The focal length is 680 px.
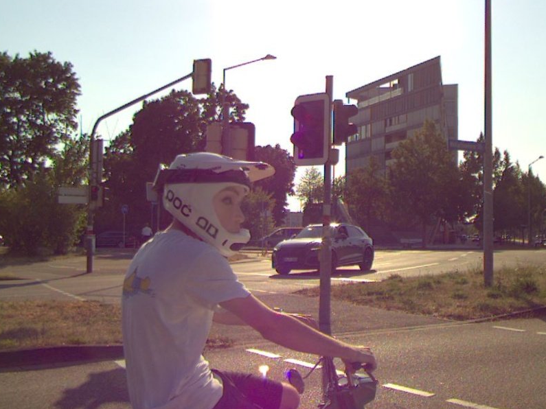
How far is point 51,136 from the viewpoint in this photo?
73208mm

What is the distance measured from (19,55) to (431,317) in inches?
2795

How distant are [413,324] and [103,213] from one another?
58.9 meters

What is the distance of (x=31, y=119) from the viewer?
69011mm

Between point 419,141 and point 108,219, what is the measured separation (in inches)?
1333

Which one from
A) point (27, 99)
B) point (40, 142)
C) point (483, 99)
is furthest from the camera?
point (40, 142)

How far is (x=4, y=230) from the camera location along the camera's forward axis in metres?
33.1

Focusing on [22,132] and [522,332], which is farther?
[22,132]

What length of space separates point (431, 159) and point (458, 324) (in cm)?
6758

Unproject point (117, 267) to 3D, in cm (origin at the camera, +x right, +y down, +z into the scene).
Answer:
(-53, 21, 234)

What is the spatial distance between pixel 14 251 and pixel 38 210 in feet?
7.16

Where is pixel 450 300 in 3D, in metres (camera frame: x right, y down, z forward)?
(2.91, 1.52, 10.96)

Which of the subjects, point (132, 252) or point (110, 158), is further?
point (110, 158)

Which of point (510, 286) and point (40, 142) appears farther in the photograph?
point (40, 142)

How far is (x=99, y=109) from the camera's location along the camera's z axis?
2386cm

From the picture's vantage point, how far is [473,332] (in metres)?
8.61

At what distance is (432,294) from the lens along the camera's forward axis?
39.3 feet

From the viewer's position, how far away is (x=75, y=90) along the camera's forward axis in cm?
7387

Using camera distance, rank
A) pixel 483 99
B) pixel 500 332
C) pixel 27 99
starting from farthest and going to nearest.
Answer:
pixel 27 99 > pixel 483 99 > pixel 500 332

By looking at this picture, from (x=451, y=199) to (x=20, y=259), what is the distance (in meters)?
52.1

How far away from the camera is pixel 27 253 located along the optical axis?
30.3m

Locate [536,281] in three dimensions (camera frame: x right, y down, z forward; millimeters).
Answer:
(5235, 1463, 13297)

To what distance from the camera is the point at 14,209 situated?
31.2 m
